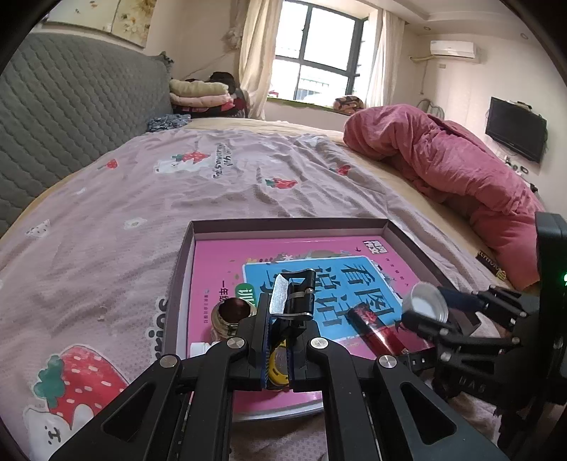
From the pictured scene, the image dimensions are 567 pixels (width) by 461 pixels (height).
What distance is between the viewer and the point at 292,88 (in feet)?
9.40

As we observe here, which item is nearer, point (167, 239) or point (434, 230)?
point (167, 239)

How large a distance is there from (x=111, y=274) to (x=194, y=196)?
0.710 ft

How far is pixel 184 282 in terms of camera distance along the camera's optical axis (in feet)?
0.66

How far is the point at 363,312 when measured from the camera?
0.19m

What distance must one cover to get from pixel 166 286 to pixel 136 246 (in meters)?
0.09

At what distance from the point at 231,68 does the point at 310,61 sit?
1.45 meters

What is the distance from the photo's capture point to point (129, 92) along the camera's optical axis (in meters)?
0.70

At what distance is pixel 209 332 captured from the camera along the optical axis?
172 mm

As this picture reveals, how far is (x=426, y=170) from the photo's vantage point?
0.63m

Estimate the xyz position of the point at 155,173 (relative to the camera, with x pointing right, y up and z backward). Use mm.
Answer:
(-292, 164, -437)

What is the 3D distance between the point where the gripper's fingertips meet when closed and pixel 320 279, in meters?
0.12

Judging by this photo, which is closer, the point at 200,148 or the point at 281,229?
the point at 281,229

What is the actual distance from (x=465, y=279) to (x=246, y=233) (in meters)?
0.38

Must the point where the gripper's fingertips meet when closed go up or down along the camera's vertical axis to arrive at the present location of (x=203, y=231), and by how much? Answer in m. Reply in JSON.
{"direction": "up", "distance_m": 0.049}

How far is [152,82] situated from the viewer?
3.032 ft

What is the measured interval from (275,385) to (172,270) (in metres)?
0.17

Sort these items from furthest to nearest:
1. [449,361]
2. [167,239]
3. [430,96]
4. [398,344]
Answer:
[430,96] → [167,239] → [398,344] → [449,361]

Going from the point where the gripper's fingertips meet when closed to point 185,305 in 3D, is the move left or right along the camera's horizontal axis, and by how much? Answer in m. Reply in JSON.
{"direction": "left", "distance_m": 0.088}

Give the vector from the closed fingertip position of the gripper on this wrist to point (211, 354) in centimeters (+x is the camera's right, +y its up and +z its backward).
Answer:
(-2.4, -0.5, 6.2)

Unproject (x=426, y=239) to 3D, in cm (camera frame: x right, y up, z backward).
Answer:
(28.9, 0.6, -36.3)

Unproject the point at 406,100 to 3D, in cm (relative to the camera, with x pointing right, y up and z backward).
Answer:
(192.0, 217.1, -238.5)

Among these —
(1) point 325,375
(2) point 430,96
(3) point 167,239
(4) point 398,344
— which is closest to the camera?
(1) point 325,375

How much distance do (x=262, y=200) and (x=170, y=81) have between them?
169.2 centimetres

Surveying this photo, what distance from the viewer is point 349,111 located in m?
2.54

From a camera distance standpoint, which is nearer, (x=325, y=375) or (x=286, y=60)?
(x=325, y=375)

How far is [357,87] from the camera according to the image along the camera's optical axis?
278.7cm
